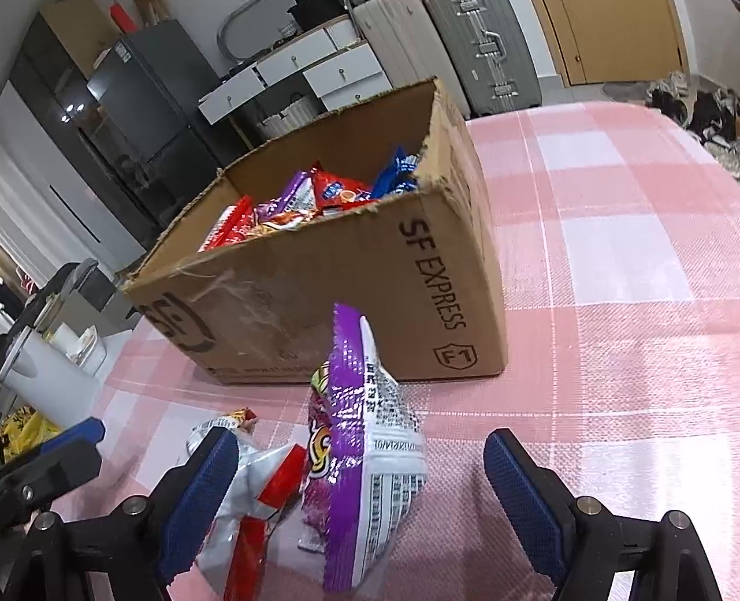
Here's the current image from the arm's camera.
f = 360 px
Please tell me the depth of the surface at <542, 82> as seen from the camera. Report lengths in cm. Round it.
168 cm
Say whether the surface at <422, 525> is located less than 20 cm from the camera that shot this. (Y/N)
Y
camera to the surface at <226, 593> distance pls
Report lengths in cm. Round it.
12 cm
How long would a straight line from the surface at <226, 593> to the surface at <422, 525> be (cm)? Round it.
10 cm
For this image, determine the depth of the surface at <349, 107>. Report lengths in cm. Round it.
23 cm
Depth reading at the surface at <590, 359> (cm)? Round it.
14 cm
